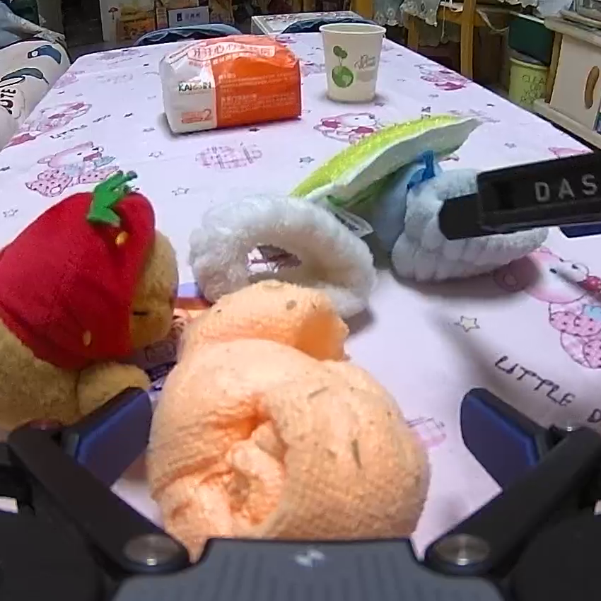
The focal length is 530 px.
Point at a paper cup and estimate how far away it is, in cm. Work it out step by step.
Pixel: (351, 62)
Opposite edges: (324, 62), (380, 62)
Size in the image = 380 - 324 = 56 px
Actual size ≈ 5.5 cm
Distance from the camera = focal length × actual size / size in the image = 530 × 5.5 / 56 = 52.1 cm
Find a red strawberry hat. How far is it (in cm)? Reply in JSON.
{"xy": [64, 299], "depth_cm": 14.4}
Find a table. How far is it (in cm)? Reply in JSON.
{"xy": [524, 341], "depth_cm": 22.2}
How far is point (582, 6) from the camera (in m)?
1.45
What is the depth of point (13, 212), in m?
0.34
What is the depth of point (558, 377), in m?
0.20
